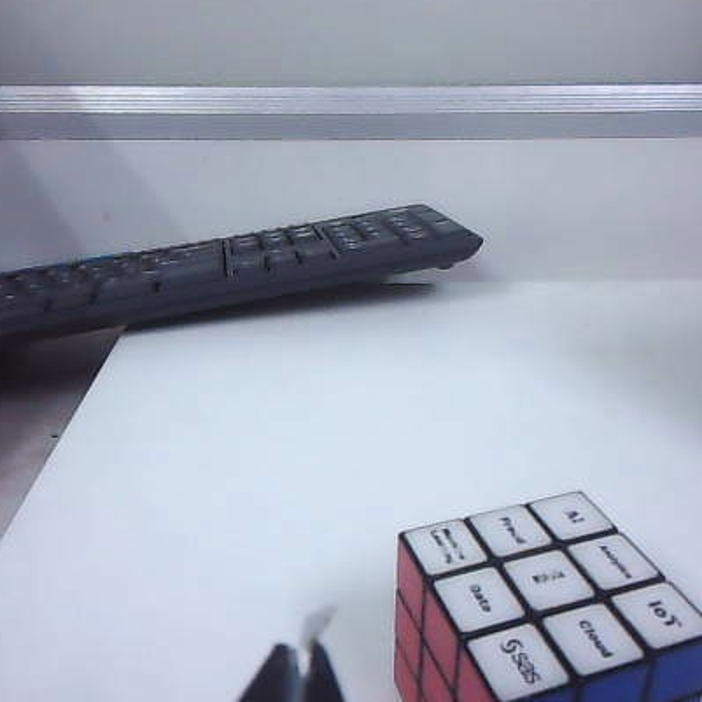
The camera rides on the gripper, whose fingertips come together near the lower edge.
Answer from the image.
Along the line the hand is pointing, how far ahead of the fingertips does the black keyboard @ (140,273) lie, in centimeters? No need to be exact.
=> 37
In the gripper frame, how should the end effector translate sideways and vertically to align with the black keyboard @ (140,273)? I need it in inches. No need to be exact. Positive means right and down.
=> (-5, 4)
